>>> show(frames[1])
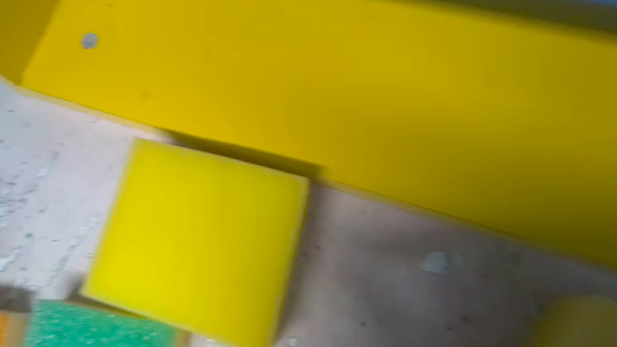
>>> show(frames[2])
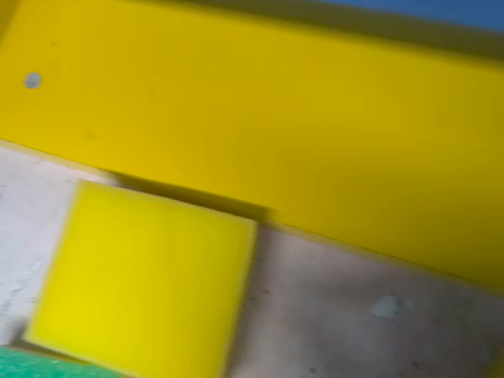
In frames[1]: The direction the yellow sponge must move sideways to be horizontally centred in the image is right.
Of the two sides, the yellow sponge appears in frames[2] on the left.
